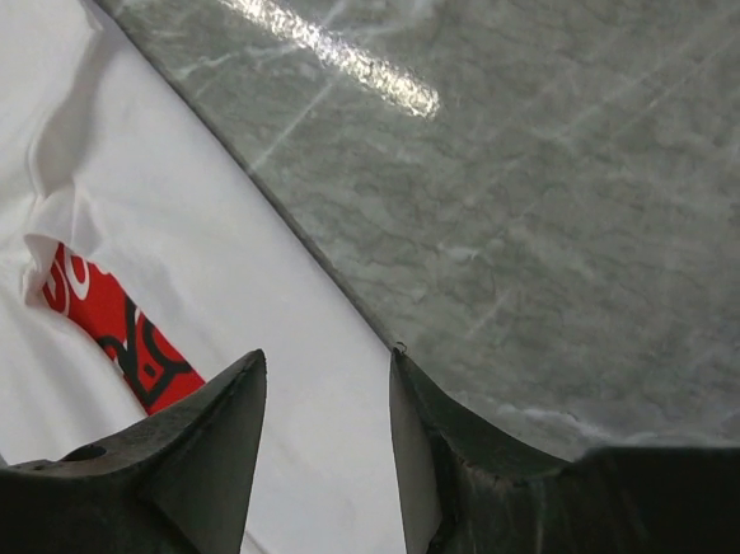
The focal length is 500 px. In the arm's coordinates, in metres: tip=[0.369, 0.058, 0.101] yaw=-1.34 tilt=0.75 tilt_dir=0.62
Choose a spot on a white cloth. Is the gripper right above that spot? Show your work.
White cloth: pixel (60, 140)
Going straight down, the gripper lands at: (396, 308)
Offset right in the picture ≈ -0.181 m
Offset up in the picture ≈ 0.082 m
Picture right, in the arm's axes = (cos(yaw), sin(yaw)) = (cos(-1.34), sin(-1.34)) = (0.229, -0.973)
Picture up, in the arm's axes = (-sin(yaw), cos(yaw)) = (0.973, 0.229)
Move = offset right × picture right + offset up × picture up = -0.181 × (0.229, -0.973) + 0.082 × (0.973, 0.229) = (0.038, 0.195) m
Target = tip + move = (0.369, 0.058) + (0.038, 0.195) = (0.407, 0.253) m
Length of the move = √(0.038² + 0.195²) = 0.199 m
Lined up (within 0.02 m)? 0.199 ≥ 0.02, so no
